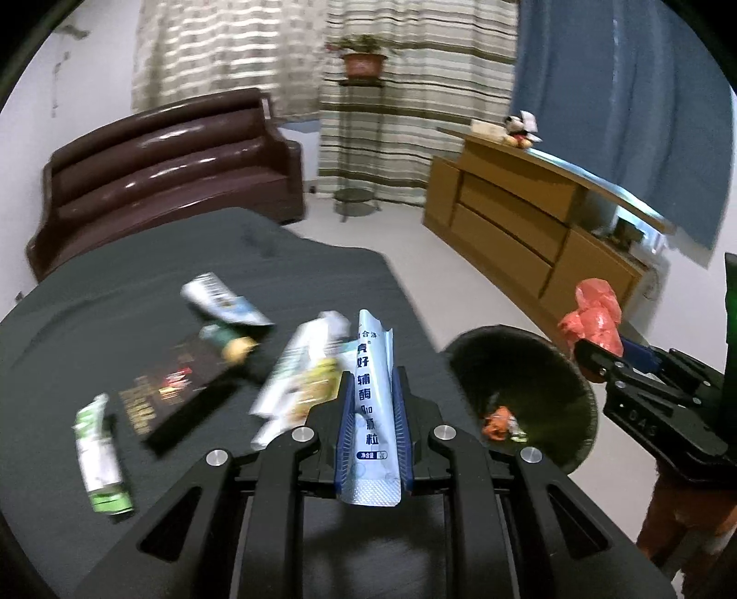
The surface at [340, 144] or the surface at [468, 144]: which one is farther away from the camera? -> The surface at [340, 144]
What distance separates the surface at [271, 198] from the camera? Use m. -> ~1.51 meters
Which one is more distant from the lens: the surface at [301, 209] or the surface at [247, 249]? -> The surface at [301, 209]
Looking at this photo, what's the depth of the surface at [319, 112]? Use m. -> ~1.71 meters
